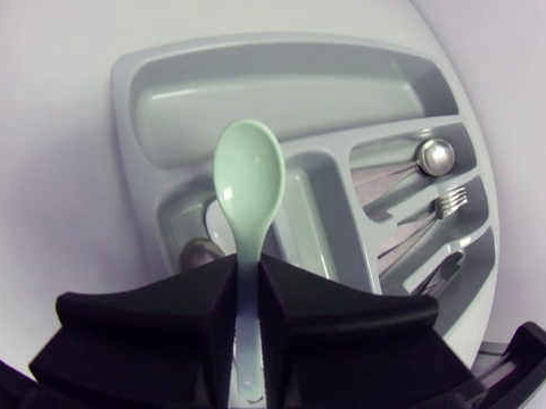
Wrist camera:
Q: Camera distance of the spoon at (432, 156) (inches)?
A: 10.0 inches
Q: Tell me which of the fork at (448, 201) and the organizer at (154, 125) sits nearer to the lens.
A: The organizer
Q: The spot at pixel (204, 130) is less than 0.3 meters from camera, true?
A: Yes
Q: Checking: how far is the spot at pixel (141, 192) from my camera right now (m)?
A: 0.118 meters
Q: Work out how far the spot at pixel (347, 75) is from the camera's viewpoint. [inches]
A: 9.1 inches
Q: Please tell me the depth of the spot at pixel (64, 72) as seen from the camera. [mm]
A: 129 millimeters
